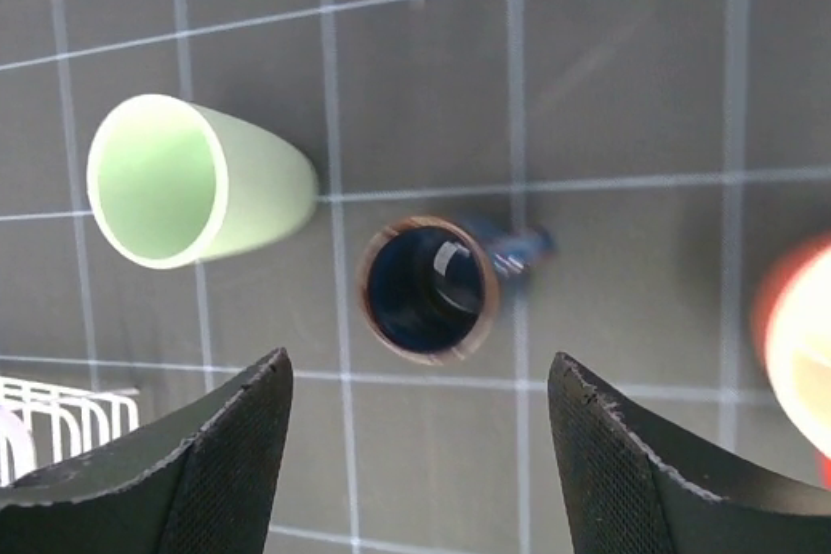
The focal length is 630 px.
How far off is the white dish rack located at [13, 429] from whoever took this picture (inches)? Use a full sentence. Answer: From where the picture was taken, the white dish rack located at [13, 429] is about 13.3 in away.
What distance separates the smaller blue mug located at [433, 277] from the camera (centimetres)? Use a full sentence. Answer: From the viewpoint of this photo, the smaller blue mug located at [433, 277] is 34.5 cm away.
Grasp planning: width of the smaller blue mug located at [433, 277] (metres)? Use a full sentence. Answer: A grasp on the smaller blue mug located at [433, 277] requires a jaw opening of about 0.062 m.
